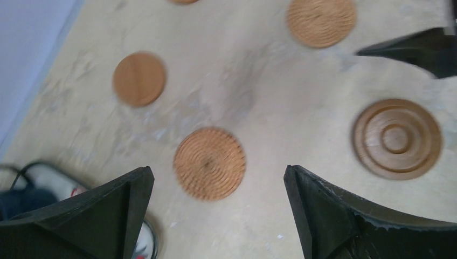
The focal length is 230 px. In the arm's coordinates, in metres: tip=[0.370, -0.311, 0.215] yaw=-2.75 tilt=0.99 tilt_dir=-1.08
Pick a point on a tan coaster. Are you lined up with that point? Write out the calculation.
Tan coaster: pixel (210, 161)
Going straight down, the gripper lands at: (246, 168)
Offset right in the picture ≈ -0.053 m
Offset up in the picture ≈ 0.010 m
Picture right, in the arm's axes = (cos(yaw), sin(yaw)) = (cos(-2.75), sin(-2.75)) = (-0.924, -0.382)
Picture up, in the arm's axes = (-sin(yaw), cos(yaw)) = (0.382, -0.924)
Move = offset right × picture right + offset up × picture up = -0.053 × (-0.924, -0.382) + 0.010 × (0.382, -0.924) = (0.053, 0.011) m
Goal = tip + move = (0.370, -0.311) + (0.053, 0.011) = (0.423, -0.300) m
Length of the move = √(0.053² + 0.011²) = 0.054 m
Lined up (within 0.02 m)? 0.054 ≥ 0.02, so no
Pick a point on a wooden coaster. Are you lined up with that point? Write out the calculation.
Wooden coaster: pixel (397, 134)
Going straight down, the gripper lands at: (246, 168)
Offset right in the picture ≈ 0.208 m
Offset up in the picture ≈ 0.045 m
Picture right, in the arm's axes = (cos(yaw), sin(yaw)) = (cos(-2.75), sin(-2.75)) = (-0.924, -0.382)
Picture up, in the arm's axes = (-sin(yaw), cos(yaw)) = (0.382, -0.924)
Move = offset right × picture right + offset up × picture up = 0.208 × (-0.924, -0.382) + 0.045 × (0.382, -0.924) = (-0.175, -0.121) m
Goal = tip + move = (0.370, -0.311) + (-0.175, -0.121) = (0.195, -0.432) m
Length of the move = √((-0.175)² + (-0.121)²) = 0.213 m
Lined up (within 0.02 m)? 0.213 ≥ 0.02, so no
